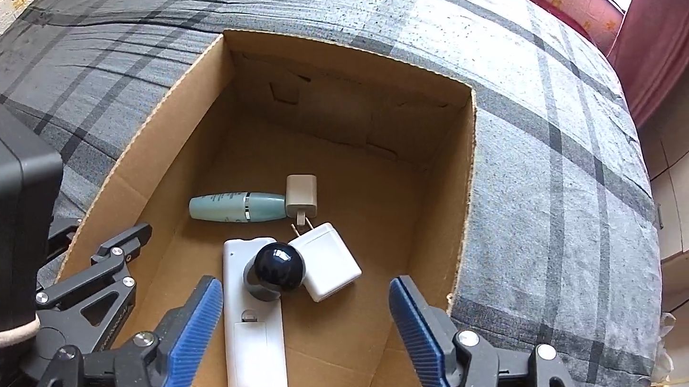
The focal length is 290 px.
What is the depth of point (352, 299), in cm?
23.2
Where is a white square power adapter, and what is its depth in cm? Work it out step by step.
Location: (326, 261)
Endpoints: (304, 233), (339, 289)
Size in the image = sqrt((339 - 304)**2 + (289 - 233)**2) = 66 px
Real size ~ 5.1 cm
Distance = focal length * real size / size in the image = 290 * 5.1 / 66 = 22.4 cm
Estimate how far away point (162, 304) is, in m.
0.230
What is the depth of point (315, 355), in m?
0.213
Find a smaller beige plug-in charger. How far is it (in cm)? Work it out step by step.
Location: (301, 194)
Endpoints: (301, 174), (301, 224)
Size in the image = 224 - 174 = 50 px
Real size ~ 4.3 cm
Distance = focal length * real size / size in the image = 290 * 4.3 / 50 = 24.9 cm
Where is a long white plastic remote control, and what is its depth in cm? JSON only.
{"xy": [253, 343], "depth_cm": 20.0}
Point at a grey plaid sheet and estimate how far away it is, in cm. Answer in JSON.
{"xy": [550, 169], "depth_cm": 29.2}
